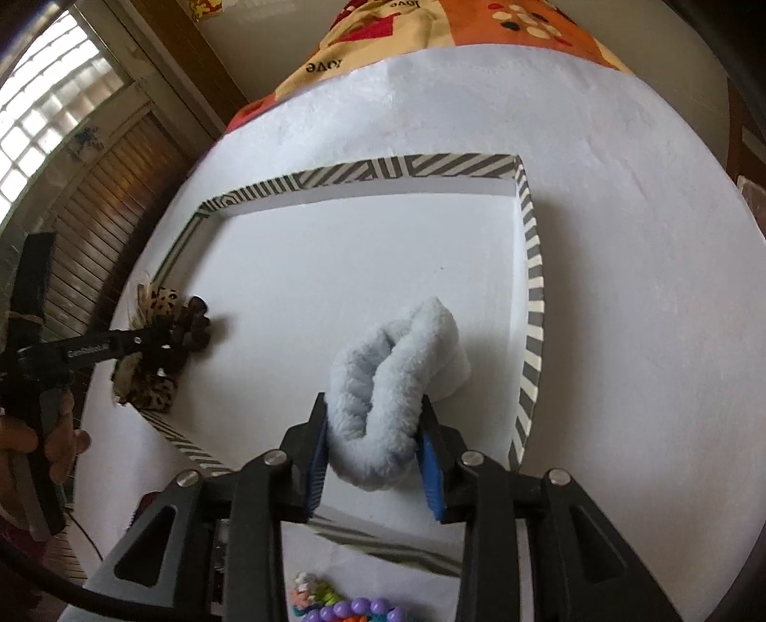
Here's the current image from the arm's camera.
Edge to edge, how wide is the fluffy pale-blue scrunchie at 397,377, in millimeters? I'd say 36mm.
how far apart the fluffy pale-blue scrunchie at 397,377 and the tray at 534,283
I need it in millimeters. 80mm
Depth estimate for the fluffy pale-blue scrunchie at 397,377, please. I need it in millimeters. The depth is 96mm.
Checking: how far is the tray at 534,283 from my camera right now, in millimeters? 119mm, roughly.
